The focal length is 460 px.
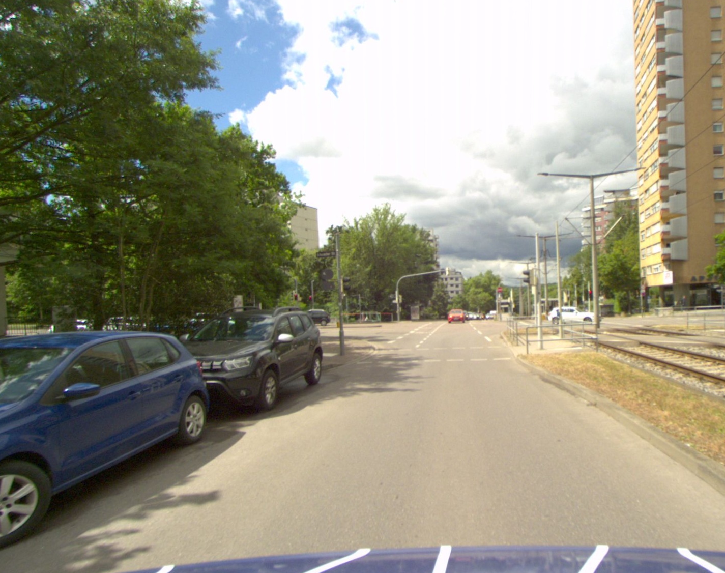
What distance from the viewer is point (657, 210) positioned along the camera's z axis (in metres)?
58.1

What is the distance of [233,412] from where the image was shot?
24.0 feet

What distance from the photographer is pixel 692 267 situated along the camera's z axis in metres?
50.6

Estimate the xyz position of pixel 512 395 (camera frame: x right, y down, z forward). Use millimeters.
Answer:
(2835, 2029, 8196)

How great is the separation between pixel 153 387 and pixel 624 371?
9297mm

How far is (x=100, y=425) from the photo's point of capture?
182 inches

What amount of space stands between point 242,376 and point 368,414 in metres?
2.03

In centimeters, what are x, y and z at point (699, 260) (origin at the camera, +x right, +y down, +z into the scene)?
(4124, -329, 5038)

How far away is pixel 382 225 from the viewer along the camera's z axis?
6212 centimetres

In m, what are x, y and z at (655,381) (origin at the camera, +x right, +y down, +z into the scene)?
(5.90, 1.91, 8.32)

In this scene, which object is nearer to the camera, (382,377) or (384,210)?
(382,377)

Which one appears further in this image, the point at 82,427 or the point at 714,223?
the point at 714,223

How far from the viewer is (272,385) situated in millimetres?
7931

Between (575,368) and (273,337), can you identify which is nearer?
(273,337)

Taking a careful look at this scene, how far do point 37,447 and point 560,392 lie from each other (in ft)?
24.7

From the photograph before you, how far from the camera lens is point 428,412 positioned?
744cm

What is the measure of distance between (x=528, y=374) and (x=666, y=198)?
58.4 meters

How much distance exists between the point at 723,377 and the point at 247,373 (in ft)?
33.1

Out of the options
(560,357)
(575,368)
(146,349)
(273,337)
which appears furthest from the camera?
(560,357)

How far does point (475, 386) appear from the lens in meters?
9.28

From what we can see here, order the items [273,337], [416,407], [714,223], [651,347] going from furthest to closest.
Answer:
[714,223] > [651,347] > [273,337] > [416,407]

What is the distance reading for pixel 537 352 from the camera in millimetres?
14816

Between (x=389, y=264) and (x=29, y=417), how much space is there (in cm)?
5914
